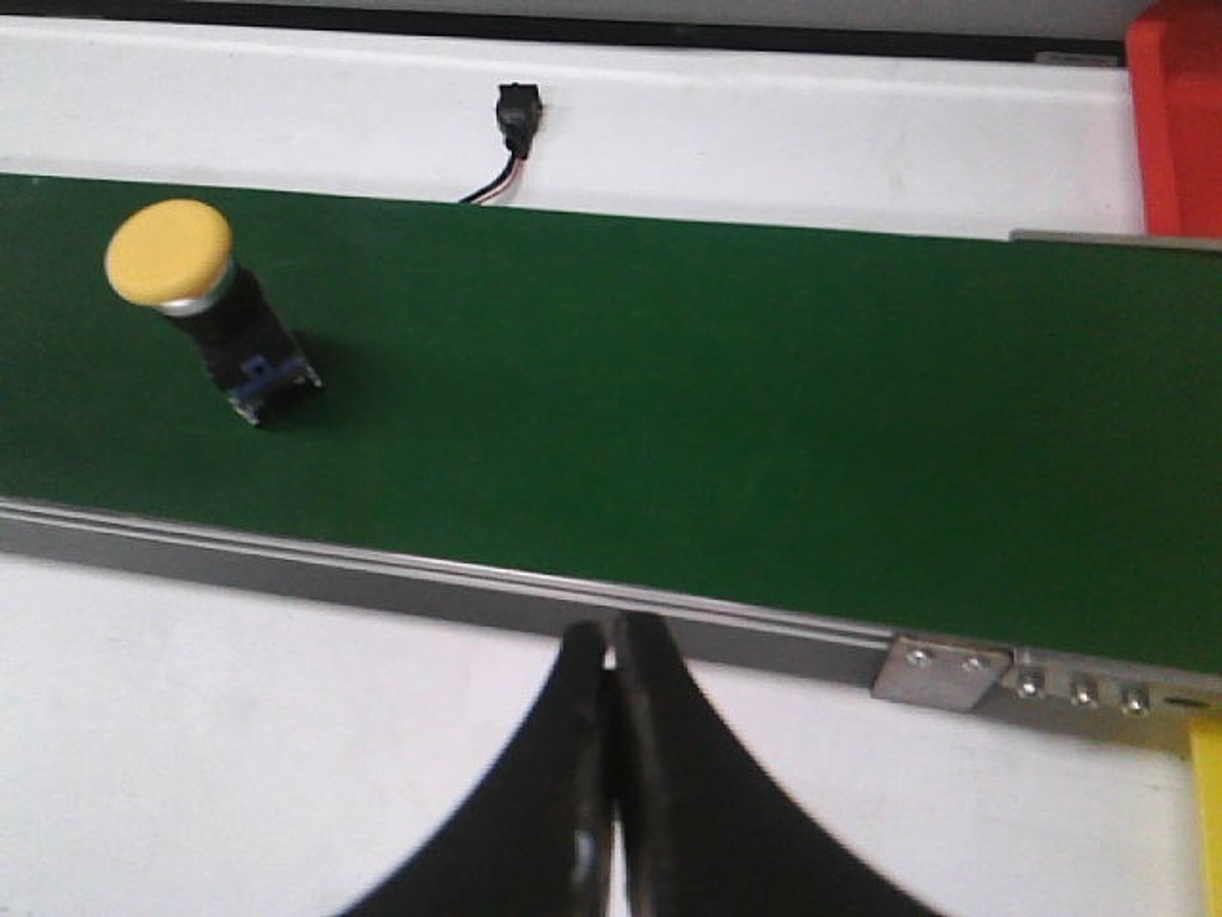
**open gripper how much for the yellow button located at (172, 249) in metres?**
0.035 m

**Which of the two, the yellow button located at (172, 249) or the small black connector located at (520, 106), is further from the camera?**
The small black connector

